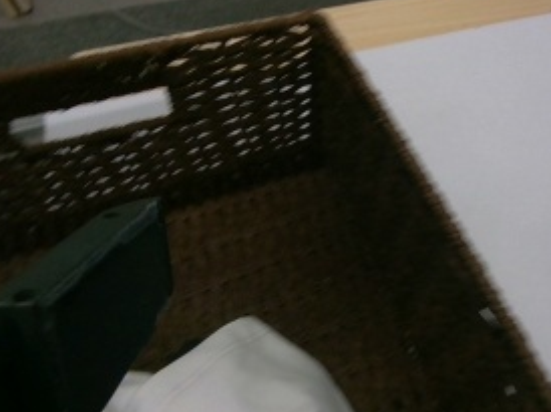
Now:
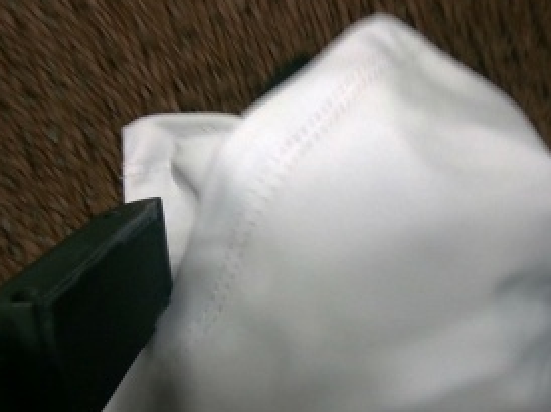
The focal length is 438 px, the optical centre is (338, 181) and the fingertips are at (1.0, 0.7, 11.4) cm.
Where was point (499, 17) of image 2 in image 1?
[319, 312]
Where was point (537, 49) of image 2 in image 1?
[340, 331]
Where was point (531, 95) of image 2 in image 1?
[338, 360]
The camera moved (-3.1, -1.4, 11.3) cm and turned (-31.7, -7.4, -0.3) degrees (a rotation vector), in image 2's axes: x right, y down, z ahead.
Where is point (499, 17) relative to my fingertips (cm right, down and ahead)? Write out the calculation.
In image 1: (319, 312)
Lens distortion: small
With the camera's turn undone = (319, 312) rotated by (31.7, 7.4, 0.3) degrees = (377, 63)
Parallax in x = 377 - 499 = -122 px
Pixels from centre = 377 - 338 = 39 px
Depth = (focal length · move right - pixels from centre · move ahead) / parallax = (438 · (-3.1) - 39 · 11.3) / (-122) = (-1357.8 - 440.7) / (-122) = -1798.5 / (-122) = 14.7 cm
Right of the camera = (x - centre x) · depth / focal length = (499 - 338) · 14.7 / 438 = 5.4 cm
Down from the camera = (y - centre y) · depth / focal length = (17 - 181) · 14.7 / 438 = -5.5 cm
From the fingertips = (right, down, depth) - fingertips = (5.4, -5.5, 14.7) - (1.0, 0.7, 11.4) = (4.4, -6.2, 3.3) cm
Between the fingers? no
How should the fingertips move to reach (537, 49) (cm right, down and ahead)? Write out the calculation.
In image 1: (340, 331)
Lens distortion: small
With the camera's turn undone = (340, 331) rotated by (31.7, 7.4, 0.3) degrees = (397, 82)
Parallax in x = 397 - 537 = -140 px
Pixels from centre = 397 - 338 = 59 px
Depth = (focal length · move right - pixels from centre · move ahead) / parallax = (438 · (-3.1) - 59 · 11.3) / (-140) = (-1357.8 - 666.7) / (-140) = -2024.5 / (-140) = 14.5 cm
Right of the camera = (x - centre x) · depth / focal length = (537 - 338) · 14.5 / 438 = 6.6 cm
Down from the camera = (y - centre y) · depth / focal length = (49 - 181) · 14.5 / 438 = -4.4 cm
From the fingertips = (right, down, depth) - fingertips = (6.6, -4.4, 14.5) - (1.0, 0.7, 11.4) = (5.6, -5.1, 3.1) cm
Between the fingers? no
